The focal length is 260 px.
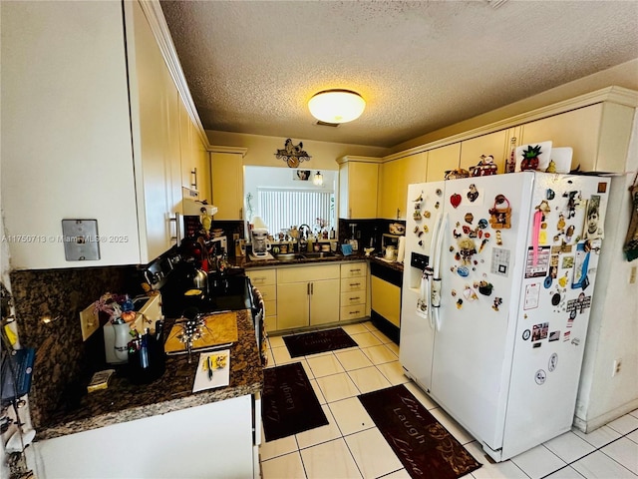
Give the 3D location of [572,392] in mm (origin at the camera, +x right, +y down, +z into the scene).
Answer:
(1671, 1008, 1728)

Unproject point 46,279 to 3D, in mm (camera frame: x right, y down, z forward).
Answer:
(-824, 122, 793)

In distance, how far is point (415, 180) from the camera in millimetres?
2893

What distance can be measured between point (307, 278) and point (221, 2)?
2.50 metres

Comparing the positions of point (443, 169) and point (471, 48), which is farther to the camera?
point (443, 169)

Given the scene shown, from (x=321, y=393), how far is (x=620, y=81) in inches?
118

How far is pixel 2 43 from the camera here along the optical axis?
1.99 ft

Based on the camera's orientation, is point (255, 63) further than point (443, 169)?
No

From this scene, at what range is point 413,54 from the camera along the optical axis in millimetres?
1495

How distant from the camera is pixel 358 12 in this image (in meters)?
1.18

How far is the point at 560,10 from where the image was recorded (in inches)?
45.4

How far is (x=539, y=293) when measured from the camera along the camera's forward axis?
147 cm

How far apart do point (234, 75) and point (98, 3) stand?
4.05 feet

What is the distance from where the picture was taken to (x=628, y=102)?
1497 millimetres

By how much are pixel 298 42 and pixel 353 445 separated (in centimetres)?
242

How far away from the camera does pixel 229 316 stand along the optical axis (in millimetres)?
1594

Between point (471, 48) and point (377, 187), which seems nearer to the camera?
point (471, 48)

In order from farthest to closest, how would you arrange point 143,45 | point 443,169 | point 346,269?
1. point 346,269
2. point 443,169
3. point 143,45

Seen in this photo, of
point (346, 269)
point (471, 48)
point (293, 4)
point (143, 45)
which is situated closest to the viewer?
point (143, 45)

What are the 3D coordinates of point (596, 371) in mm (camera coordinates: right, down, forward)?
(1856, 883, 1754)

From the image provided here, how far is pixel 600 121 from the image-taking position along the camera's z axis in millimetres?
1473

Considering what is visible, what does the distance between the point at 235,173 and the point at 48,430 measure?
8.31 feet

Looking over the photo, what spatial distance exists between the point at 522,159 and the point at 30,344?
7.55 feet
